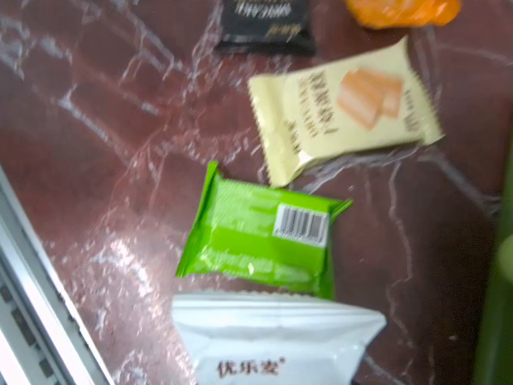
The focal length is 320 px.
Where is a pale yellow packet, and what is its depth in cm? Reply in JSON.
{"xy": [355, 104], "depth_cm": 16.2}
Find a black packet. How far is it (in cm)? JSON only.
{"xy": [266, 6], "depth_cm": 16.5}
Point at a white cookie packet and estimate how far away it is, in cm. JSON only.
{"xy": [275, 350], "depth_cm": 7.8}
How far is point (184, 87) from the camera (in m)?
0.175
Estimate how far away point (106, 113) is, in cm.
17.2
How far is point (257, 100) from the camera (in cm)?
16.9
